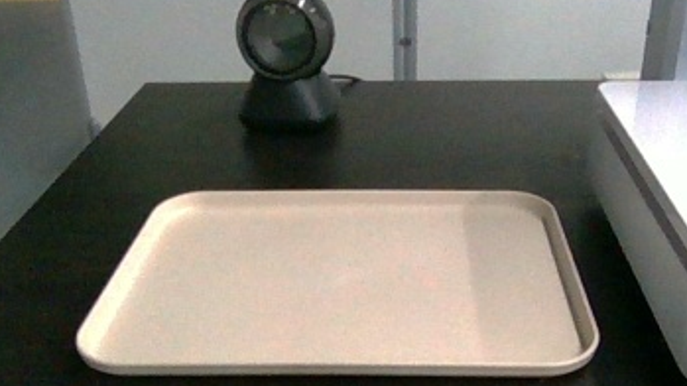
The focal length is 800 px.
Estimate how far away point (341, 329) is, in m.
0.479
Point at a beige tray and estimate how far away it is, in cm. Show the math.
Location: (233, 282)
Edge pixels: (109, 283), (579, 283)
Size in the image = 579 - 109 = 470 px
True size ≈ 30.1 cm
Depth = focal length × true size / size in the image = 800 × 30.1 / 470 = 51.2 cm
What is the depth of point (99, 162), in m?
0.704
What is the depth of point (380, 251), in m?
0.561
